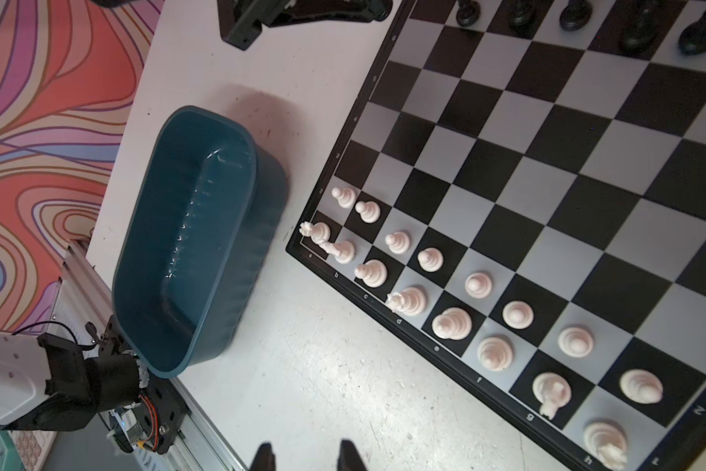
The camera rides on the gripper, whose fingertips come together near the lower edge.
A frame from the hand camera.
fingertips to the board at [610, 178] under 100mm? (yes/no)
No.

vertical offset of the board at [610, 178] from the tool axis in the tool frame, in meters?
0.038m up.

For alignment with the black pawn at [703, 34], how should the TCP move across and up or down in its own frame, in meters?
0.208m to the right, 0.105m up.

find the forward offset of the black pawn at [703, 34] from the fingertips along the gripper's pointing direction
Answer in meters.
About 0.144m.

